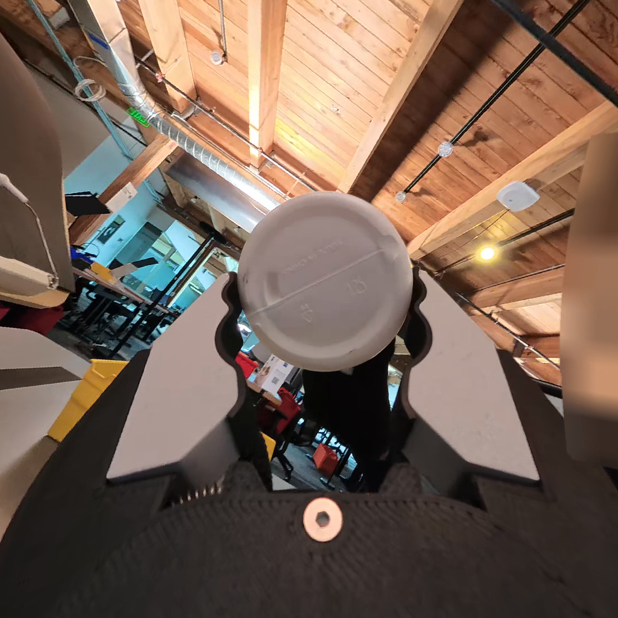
Query: Need depth of the yellow bin seen at (86,390) from the camera.
1) 0.2 metres 2) 0.8 metres 3) 0.4 metres 4) 1.7 metres
Result: 3) 0.4 metres
Query: Which is the more distant of the spot at (111,587) and the spot at (90,378)?
1) the spot at (90,378) 2) the spot at (111,587)
Result: 1) the spot at (90,378)
Query: How far off is the spot at (411,253) from whoever took this picture?
1) 7.7 metres 2) 4.0 metres
Result: 2) 4.0 metres
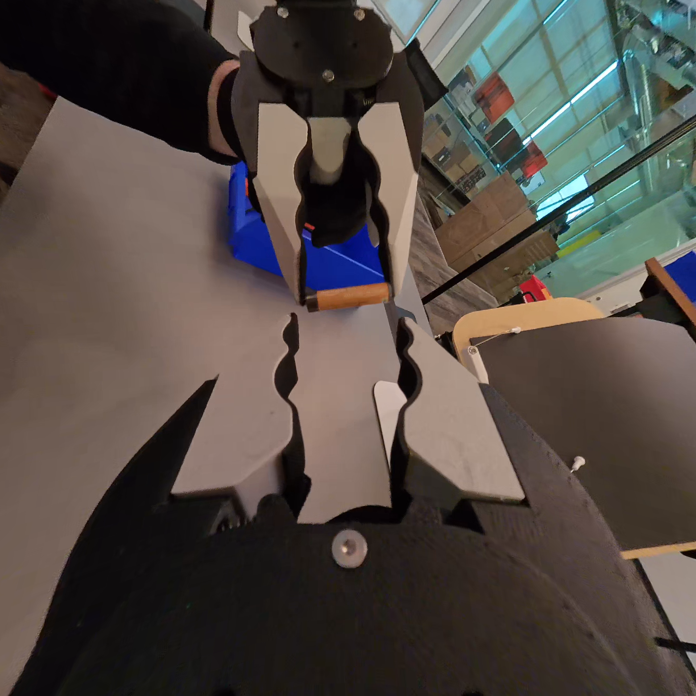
Query: Need depth of the grey tabletop seen at (94,263) from the camera. Round it.
Result: 0.3 metres
Query: Which is the more distant of the spot at (599,410) and the battery seen at (348,297)?
1) the spot at (599,410) 2) the battery seen at (348,297)
Result: 1) the spot at (599,410)
Query: How far off is the spot at (149,236) from whoever took this picture?
1) 0.6 metres 2) 0.4 metres 3) 0.2 metres 4) 0.1 metres
Result: 2) 0.4 metres
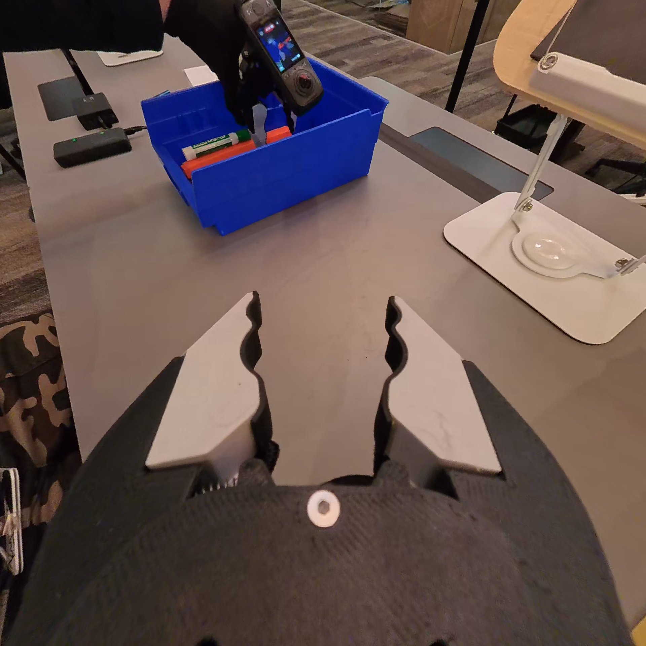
Query: Need depth of the blue bin seen at (280,175) from the camera.
1) 0.1 metres 2) 0.2 metres 3) 0.4 metres
Result: 3) 0.4 metres
Query: Which is the more distant of the spot at (245,198) and the spot at (493,645)?
1) the spot at (493,645) 2) the spot at (245,198)
Result: 2) the spot at (245,198)
Query: How far off is the spot at (255,190) from whoever took this picture?
1) 0.4 metres 2) 0.6 metres 3) 0.2 metres
Result: 1) 0.4 metres
